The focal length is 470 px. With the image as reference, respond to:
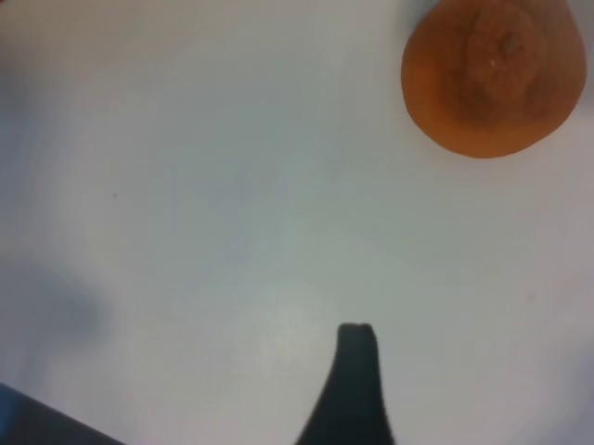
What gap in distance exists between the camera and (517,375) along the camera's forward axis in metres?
0.270

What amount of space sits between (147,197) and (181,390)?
0.391 ft

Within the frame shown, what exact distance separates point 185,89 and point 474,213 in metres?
0.181

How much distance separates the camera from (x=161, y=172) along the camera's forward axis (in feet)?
0.939

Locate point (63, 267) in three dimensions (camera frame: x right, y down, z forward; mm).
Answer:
(-146, 34, 297)

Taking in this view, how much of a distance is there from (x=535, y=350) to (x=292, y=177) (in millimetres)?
168

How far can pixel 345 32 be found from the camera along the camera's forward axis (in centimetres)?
26.7

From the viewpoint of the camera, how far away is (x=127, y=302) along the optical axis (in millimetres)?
294

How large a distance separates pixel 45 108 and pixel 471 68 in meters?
0.243

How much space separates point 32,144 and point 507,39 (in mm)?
268

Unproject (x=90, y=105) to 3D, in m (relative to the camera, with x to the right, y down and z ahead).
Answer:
(-0.125, -0.064, 0.287)

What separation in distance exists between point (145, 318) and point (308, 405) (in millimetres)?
112

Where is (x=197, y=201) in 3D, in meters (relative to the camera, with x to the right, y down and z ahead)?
(-0.061, -0.006, 0.285)

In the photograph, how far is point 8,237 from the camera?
11.84 inches

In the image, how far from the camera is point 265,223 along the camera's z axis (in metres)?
0.282

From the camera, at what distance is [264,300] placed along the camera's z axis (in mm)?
284

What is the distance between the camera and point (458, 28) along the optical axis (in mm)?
210

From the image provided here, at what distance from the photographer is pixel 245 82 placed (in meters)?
0.275
